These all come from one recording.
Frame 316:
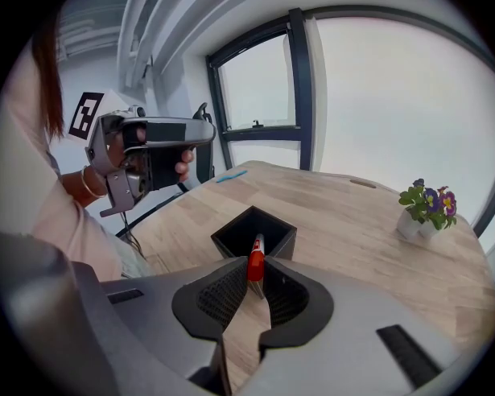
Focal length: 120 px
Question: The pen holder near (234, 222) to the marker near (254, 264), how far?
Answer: 10 centimeters.

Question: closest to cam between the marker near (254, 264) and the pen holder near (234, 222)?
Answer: The marker.

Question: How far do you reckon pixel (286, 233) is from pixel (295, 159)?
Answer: 88 centimeters.

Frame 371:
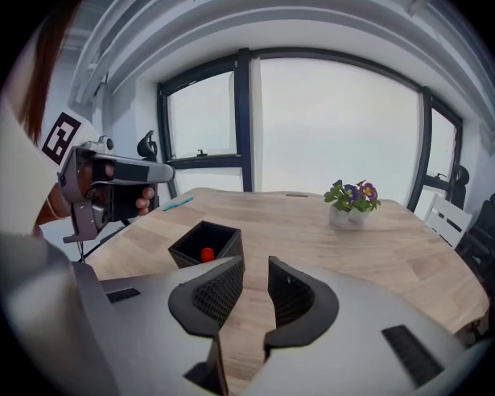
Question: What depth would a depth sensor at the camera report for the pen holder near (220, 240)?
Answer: 22 centimeters.

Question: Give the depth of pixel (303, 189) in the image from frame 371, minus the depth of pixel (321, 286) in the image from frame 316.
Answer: 91 centimeters.

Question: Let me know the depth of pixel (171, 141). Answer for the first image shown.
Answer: 11 centimeters.

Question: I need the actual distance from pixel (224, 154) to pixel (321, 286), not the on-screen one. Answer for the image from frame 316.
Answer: 145 centimeters.

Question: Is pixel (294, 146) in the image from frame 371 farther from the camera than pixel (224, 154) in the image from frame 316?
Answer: No.

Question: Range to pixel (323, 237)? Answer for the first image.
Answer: 25 centimeters.

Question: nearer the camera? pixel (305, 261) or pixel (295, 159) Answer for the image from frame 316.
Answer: Pixel (305, 261).

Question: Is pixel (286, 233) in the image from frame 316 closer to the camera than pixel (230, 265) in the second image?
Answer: No.

